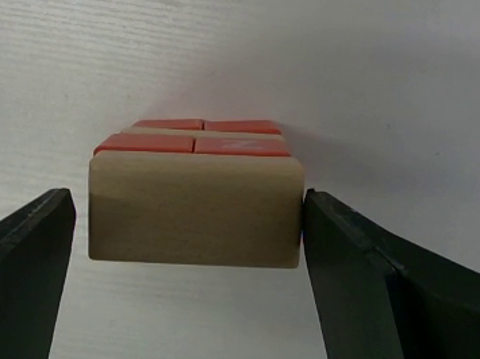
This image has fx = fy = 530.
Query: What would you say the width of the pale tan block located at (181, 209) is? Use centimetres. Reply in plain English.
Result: That'd be about 3.0 centimeters.
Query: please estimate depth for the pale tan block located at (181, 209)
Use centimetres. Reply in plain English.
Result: Maybe 14.4 centimeters.
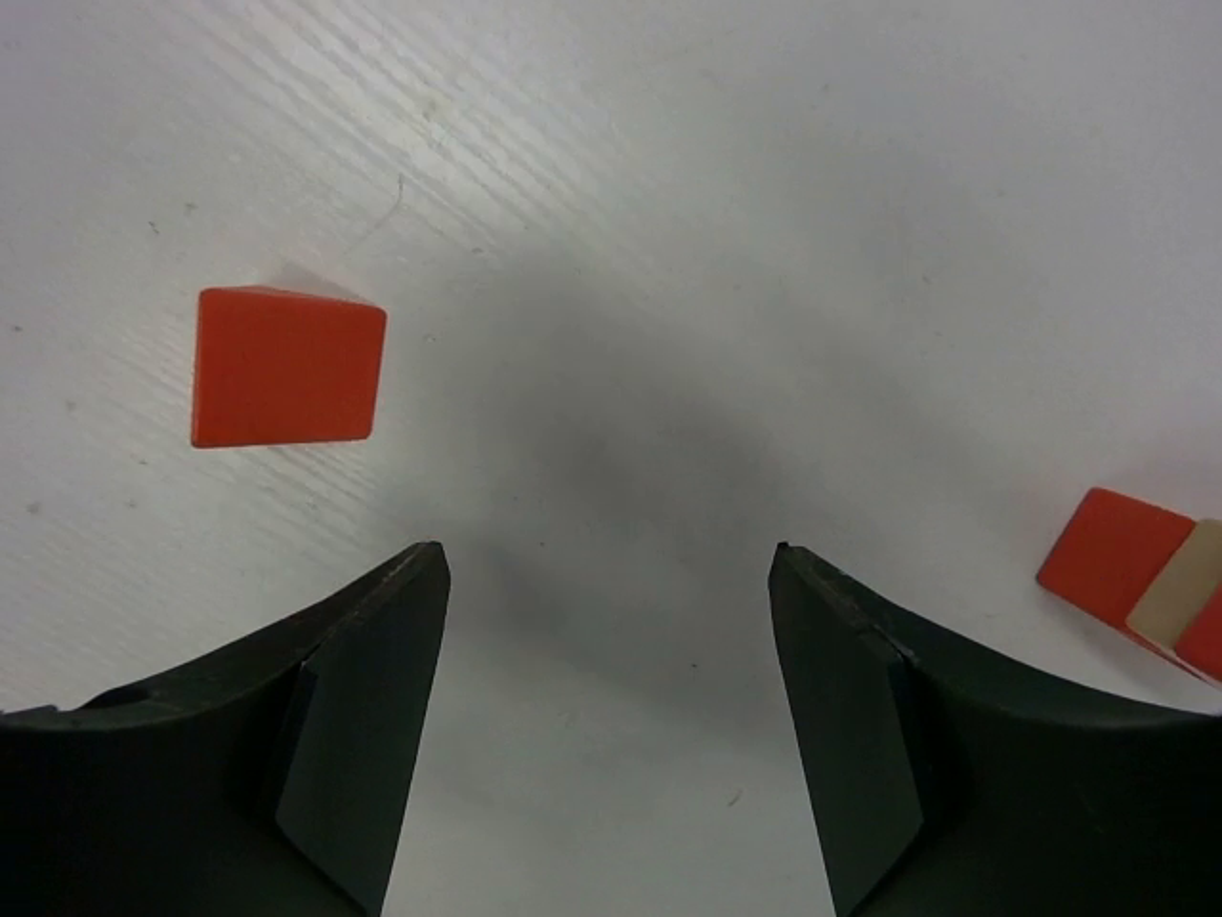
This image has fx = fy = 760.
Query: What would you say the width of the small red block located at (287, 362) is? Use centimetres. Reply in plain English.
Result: That'd be about 3.6 centimeters.
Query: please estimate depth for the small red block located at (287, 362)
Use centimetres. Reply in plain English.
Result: Maybe 15.0 centimeters.
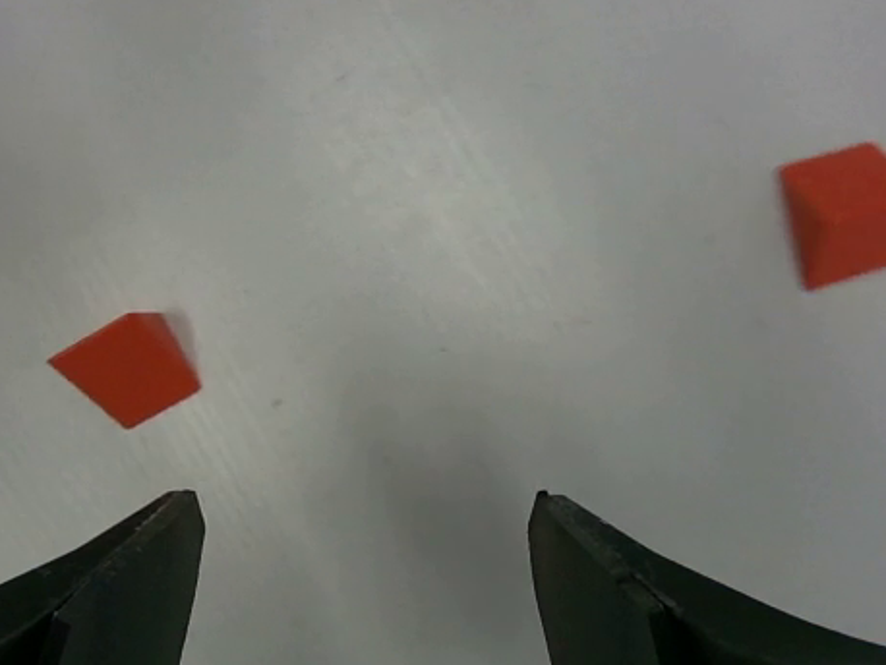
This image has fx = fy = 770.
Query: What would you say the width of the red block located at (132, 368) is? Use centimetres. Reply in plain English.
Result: That'd be about 3.3 centimeters.
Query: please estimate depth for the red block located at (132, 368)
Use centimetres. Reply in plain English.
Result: Maybe 23.8 centimeters.
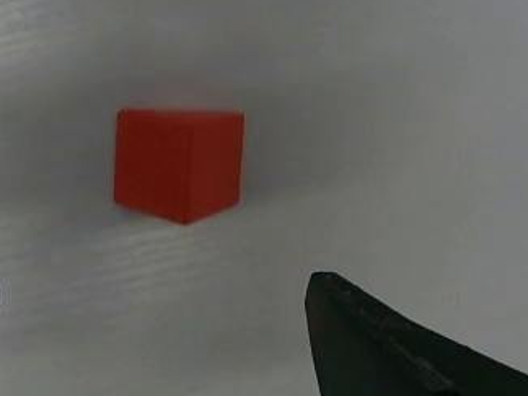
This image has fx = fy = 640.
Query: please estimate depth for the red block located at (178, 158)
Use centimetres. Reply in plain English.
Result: Maybe 17.6 centimeters.
